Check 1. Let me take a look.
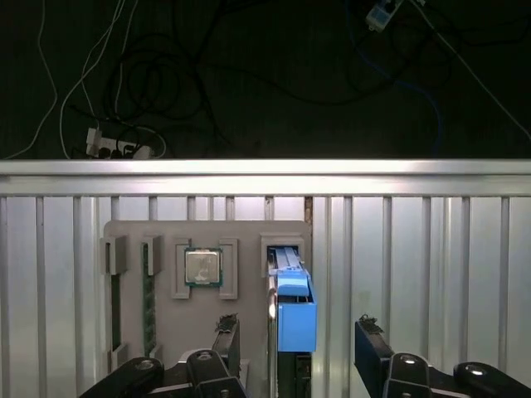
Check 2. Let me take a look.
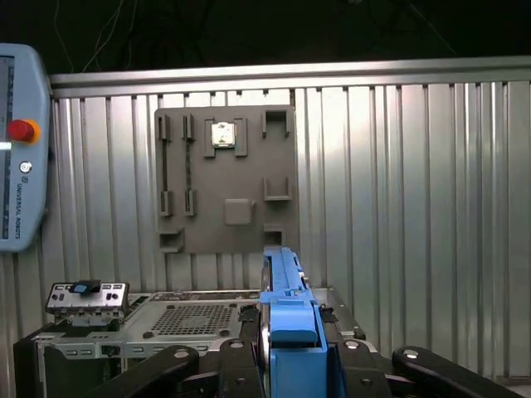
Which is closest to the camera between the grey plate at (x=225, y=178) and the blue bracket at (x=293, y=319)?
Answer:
blue bracket
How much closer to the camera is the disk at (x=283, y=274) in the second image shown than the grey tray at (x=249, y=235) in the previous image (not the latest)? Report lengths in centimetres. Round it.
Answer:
13
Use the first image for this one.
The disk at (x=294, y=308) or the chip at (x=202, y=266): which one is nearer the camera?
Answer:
disk
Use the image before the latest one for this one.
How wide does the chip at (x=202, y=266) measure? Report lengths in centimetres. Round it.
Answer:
3
